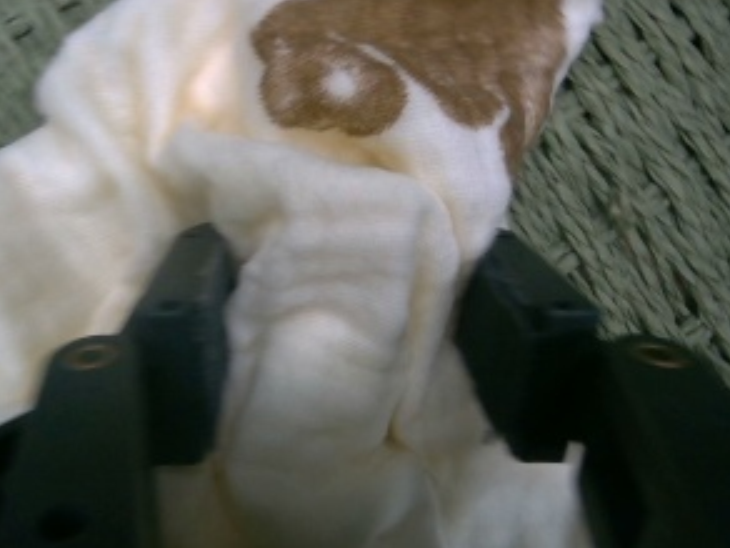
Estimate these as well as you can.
1. I'd like to know which is nearer the camera: the spot at (103, 529) or the spot at (423, 23).
the spot at (103, 529)
2. Say how far the spot at (103, 529) is from the spot at (678, 334).
roughly 11.7 cm
3. How much distance lies between the spot at (636, 256) and the spot at (123, 46), point to point?
roughly 10.9 cm
4. Distance, the spot at (423, 23) to the spot at (13, 41)?
roughly 8.1 cm
5. Which has more distance from the camera: the spot at (343, 331) or the spot at (636, 256)?
the spot at (636, 256)
6. How far into the scene is the spot at (13, 41), counting from the camera?
roughly 10.2 cm
7. Estimate how far from the lens the spot at (123, 46) is.
roughly 9.1 cm
8. please estimate depth for the spot at (678, 334)
roughly 12.1 cm
